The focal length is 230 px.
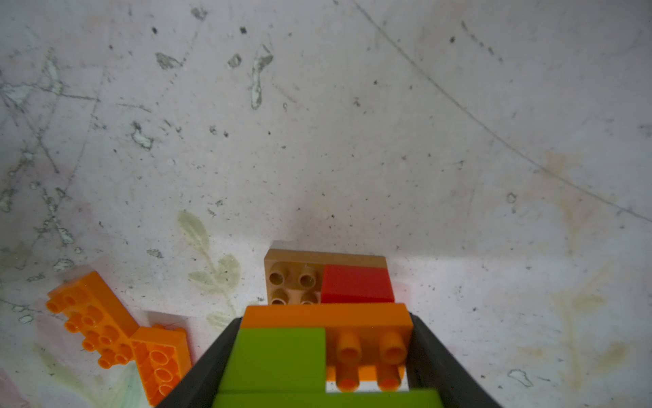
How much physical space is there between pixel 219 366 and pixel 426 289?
0.346 feet

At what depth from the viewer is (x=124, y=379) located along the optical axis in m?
0.184

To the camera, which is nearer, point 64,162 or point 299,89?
point 299,89

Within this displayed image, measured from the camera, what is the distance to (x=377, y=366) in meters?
0.088

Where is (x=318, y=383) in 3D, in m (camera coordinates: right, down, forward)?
(-0.001, 0.050, 0.067)

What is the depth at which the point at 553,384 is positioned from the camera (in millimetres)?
140

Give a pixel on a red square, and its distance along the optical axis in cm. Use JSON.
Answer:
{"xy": [356, 284], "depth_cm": 10.5}

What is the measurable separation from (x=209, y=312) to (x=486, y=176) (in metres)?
0.174

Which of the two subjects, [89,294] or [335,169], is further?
[89,294]

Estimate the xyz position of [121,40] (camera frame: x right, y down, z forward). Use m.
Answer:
(-0.088, -0.064, 0.099)

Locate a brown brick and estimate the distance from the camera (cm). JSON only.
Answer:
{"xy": [290, 278], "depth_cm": 12.0}

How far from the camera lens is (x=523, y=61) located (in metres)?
0.087

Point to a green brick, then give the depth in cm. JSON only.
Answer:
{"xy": [278, 356], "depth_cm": 7.4}

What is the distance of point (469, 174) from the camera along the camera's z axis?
103 mm

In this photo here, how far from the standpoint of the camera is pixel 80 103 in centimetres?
11.0

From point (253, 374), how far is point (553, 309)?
0.506ft

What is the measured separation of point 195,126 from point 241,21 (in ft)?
0.155

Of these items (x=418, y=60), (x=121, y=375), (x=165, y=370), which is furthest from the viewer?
(x=121, y=375)

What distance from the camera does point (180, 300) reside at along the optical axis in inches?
5.82

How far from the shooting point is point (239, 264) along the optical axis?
0.133m
